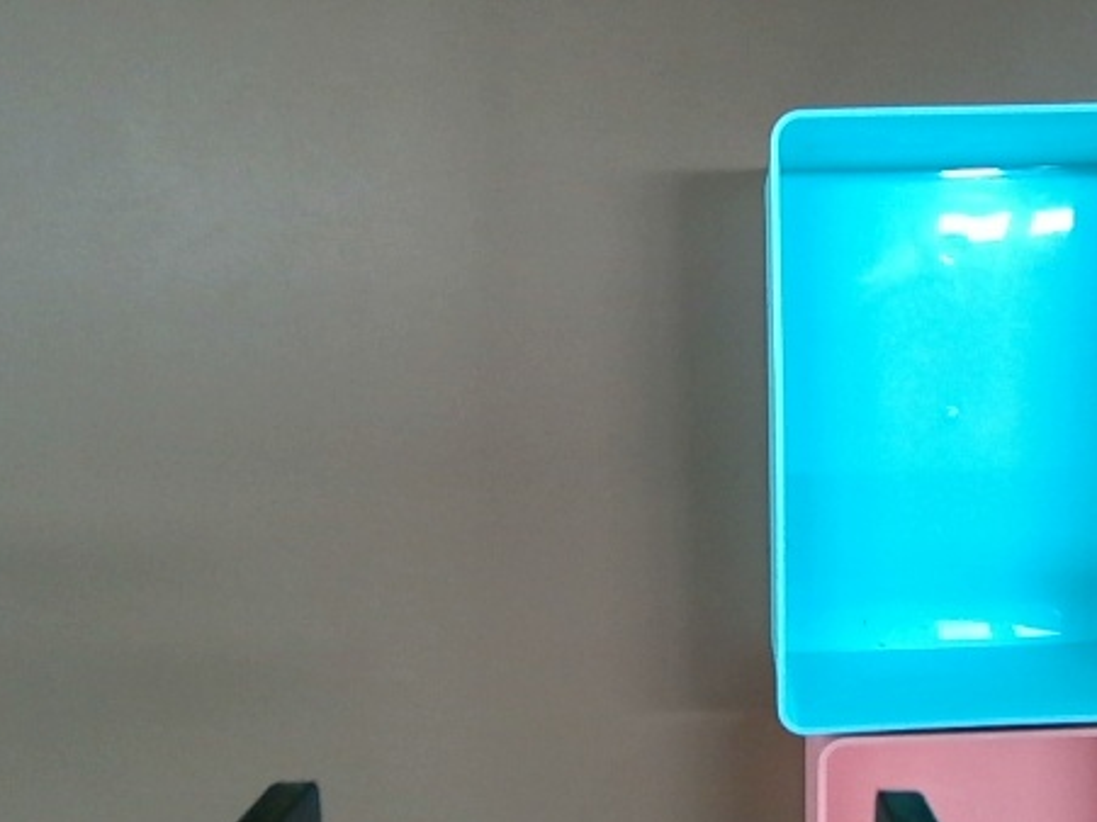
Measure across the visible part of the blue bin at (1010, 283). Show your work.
Actual size ~ 32.2 cm
Edge pixels: (1008, 108), (1017, 723)
Size in pixels = sqrt((1017 - 1008)**2 + (723 - 108)**2) = 615 px
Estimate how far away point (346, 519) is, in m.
0.58
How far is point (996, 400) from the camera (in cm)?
57.7
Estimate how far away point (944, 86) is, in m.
0.55
